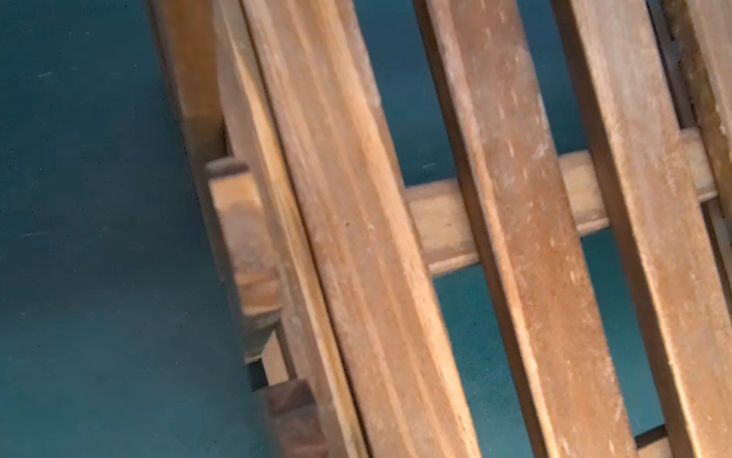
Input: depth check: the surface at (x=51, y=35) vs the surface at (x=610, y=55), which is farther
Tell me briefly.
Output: That's the surface at (x=51, y=35).
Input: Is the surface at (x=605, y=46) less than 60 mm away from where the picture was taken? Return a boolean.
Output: false
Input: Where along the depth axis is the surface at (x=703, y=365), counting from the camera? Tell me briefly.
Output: Around 114 mm.
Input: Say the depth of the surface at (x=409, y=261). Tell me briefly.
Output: It's 101 mm away.
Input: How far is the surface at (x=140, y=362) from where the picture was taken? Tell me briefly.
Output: 227 mm from the camera.
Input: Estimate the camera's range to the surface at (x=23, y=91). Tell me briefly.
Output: Approximately 243 mm.
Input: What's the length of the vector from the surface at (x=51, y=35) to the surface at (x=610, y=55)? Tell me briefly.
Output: Roughly 236 mm.
